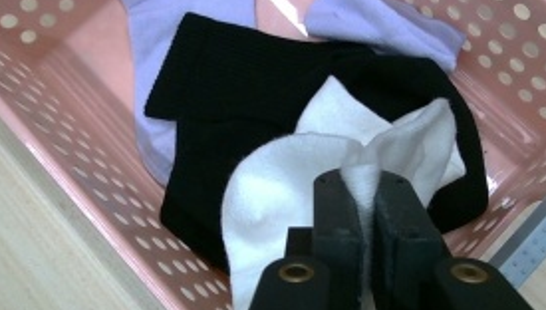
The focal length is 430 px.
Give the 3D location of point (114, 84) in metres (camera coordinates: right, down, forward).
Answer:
(-0.100, -0.045, 0.291)

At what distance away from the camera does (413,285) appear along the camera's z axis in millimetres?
74

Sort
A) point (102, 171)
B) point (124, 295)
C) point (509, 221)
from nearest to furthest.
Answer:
1. point (509, 221)
2. point (102, 171)
3. point (124, 295)

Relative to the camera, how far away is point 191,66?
0.274 metres

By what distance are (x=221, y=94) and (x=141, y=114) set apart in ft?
0.181

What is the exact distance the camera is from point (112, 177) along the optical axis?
0.235 m

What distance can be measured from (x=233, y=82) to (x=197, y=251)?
3.95 inches

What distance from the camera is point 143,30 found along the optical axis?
0.288 metres

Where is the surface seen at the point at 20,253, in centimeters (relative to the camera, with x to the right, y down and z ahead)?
(-15.0, 5.9, 27.2)

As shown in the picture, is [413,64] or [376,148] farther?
[413,64]

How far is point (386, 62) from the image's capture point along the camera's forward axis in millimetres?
232

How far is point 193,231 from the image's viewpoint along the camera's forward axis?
232 millimetres

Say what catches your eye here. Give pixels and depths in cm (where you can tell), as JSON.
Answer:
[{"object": "black sock", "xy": [239, 90], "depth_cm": 25.8}, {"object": "white sock", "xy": [284, 187]}]

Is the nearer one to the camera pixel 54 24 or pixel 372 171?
pixel 372 171

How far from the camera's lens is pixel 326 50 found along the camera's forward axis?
10.37 inches

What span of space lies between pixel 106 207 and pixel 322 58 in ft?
0.461

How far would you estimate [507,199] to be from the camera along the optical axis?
21.1cm

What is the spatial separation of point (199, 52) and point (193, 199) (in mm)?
98
